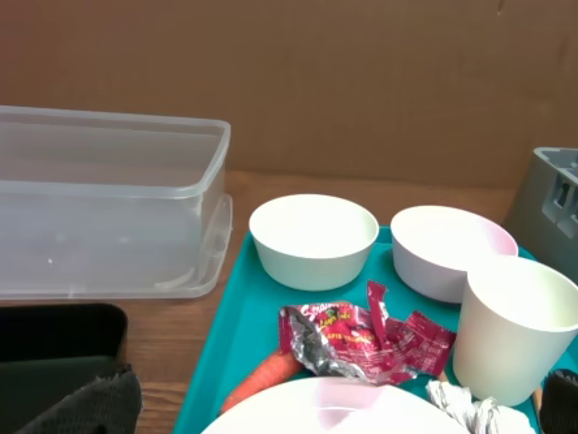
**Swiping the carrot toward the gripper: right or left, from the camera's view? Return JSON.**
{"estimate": "right"}

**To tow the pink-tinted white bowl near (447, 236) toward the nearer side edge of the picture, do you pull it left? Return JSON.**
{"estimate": "no"}

